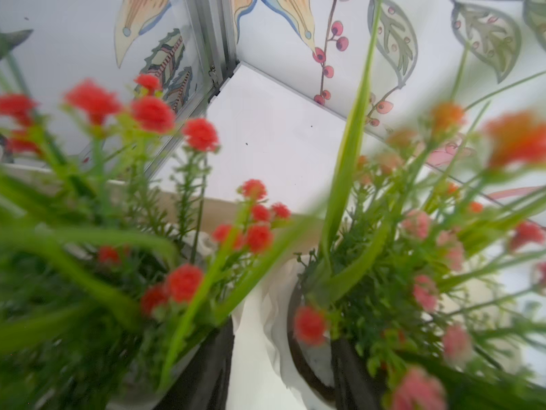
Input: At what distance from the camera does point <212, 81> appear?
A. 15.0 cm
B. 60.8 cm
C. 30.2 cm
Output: C. 30.2 cm
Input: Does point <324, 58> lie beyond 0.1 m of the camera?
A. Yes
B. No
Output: A. Yes
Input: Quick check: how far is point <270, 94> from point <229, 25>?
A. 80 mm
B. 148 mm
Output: A. 80 mm
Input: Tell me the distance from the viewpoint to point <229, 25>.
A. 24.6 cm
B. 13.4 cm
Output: A. 24.6 cm
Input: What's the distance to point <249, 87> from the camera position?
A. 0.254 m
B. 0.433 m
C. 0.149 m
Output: A. 0.254 m
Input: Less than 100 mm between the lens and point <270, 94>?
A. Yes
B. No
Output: B. No
